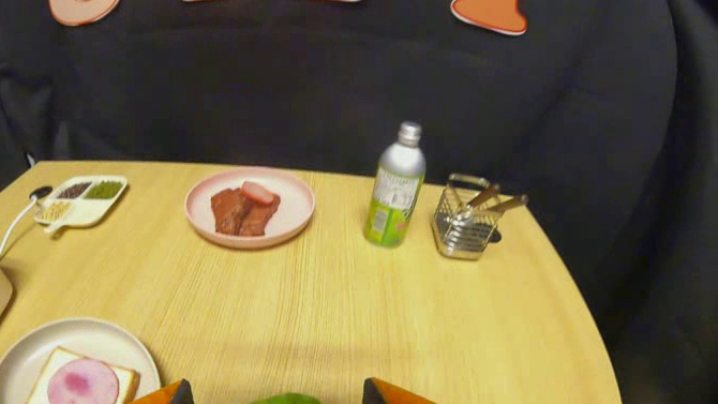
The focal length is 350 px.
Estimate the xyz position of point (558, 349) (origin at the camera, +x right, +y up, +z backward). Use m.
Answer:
(0.276, -0.201, -0.368)

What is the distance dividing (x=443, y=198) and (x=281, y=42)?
43.3 cm

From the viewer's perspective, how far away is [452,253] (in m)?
0.50

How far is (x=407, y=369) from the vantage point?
32.6 cm

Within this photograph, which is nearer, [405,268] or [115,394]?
[115,394]

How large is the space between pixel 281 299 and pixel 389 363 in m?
0.15

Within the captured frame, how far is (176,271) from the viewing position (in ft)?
1.29

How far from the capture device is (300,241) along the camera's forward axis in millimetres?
490

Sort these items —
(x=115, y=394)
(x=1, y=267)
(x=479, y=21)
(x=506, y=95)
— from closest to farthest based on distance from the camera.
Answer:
(x=115, y=394)
(x=1, y=267)
(x=479, y=21)
(x=506, y=95)

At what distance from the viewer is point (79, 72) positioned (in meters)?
0.61

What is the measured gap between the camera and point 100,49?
1.885ft

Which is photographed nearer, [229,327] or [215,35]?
[229,327]

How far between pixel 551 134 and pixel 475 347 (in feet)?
1.89

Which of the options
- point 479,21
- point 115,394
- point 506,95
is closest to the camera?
point 115,394

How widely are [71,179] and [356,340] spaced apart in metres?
0.64

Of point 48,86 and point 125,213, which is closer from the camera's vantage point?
point 125,213

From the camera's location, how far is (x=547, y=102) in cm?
65.6

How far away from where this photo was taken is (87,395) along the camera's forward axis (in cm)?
19.2

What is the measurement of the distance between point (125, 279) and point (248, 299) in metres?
0.17

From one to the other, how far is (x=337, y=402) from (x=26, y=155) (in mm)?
1160

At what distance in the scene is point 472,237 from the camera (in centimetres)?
49.5

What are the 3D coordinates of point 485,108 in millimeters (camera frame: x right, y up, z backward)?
(267, 221, -670)

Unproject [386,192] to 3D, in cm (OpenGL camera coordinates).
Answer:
(3.6, 1.5, -45.5)
